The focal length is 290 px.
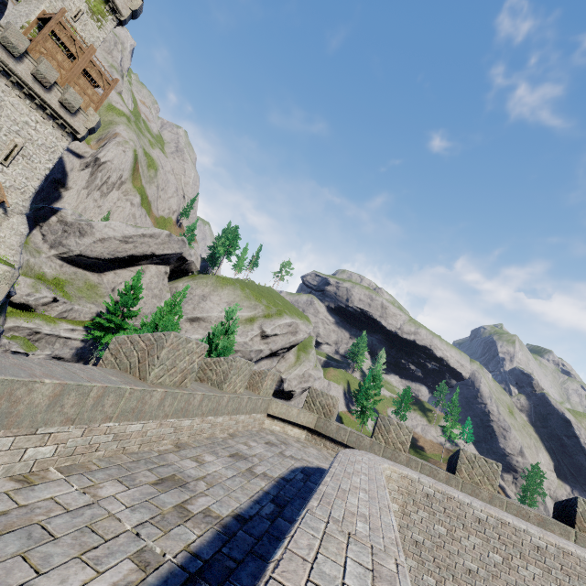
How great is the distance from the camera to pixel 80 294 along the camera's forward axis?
35.4m

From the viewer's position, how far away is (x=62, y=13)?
26.7m

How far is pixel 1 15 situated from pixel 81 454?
294 feet

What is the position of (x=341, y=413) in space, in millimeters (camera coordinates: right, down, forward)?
(10510, 26326, 64062)

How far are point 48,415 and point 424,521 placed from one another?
7.92 meters

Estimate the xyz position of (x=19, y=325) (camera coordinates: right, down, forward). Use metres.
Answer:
(-26.69, 3.17, 28.61)

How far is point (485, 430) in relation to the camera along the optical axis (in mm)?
78000

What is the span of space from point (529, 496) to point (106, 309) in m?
85.8

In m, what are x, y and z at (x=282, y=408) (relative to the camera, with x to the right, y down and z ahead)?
(-0.40, 4.44, 11.24)

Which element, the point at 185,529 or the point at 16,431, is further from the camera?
the point at 185,529

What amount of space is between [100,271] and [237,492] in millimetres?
43689

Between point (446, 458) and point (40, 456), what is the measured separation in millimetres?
83159

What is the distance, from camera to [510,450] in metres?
72.6

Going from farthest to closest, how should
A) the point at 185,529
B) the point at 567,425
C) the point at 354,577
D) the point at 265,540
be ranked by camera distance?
the point at 567,425 > the point at 265,540 > the point at 185,529 > the point at 354,577

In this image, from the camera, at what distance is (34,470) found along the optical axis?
3426 mm

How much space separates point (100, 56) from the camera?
68250mm

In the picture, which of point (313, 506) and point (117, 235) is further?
point (117, 235)

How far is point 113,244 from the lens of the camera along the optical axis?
125ft

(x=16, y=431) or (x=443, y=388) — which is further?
(x=443, y=388)

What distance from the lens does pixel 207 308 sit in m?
45.0

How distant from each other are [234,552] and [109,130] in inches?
3043

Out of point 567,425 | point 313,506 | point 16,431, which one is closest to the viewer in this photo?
point 313,506

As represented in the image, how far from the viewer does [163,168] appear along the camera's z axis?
72.7 m
